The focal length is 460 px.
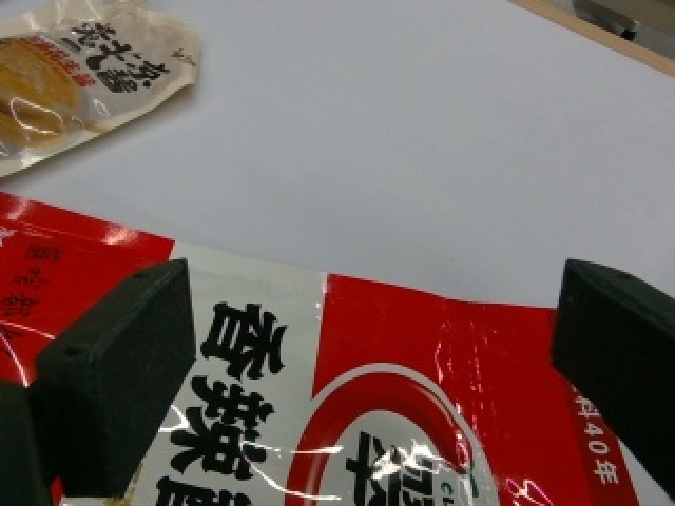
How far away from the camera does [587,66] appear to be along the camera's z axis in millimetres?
322

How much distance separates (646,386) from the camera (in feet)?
0.240

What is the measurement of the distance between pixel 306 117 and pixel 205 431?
15.9cm

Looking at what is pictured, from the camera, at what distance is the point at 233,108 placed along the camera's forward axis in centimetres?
22.6

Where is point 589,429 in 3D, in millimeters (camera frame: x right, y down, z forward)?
(84, 59, 152)

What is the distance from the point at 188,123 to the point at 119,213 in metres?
0.061

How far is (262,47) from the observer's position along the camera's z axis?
0.263 metres

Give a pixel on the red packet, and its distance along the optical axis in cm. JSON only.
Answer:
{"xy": [353, 420], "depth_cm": 14.2}

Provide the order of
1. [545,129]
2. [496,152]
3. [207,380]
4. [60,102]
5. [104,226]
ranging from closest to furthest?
[207,380] → [104,226] → [60,102] → [496,152] → [545,129]

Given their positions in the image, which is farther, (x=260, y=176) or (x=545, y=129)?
(x=545, y=129)

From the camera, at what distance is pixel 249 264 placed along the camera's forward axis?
0.170 m

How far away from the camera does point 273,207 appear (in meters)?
0.192

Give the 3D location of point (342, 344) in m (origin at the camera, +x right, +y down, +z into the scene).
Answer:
(0.002, 0.032, 0.159)

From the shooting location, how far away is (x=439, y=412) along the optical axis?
15.0 cm

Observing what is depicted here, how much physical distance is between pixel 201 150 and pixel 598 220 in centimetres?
19.3

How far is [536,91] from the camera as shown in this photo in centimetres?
28.9

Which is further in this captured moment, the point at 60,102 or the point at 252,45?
the point at 252,45

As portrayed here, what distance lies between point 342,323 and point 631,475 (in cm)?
10.7
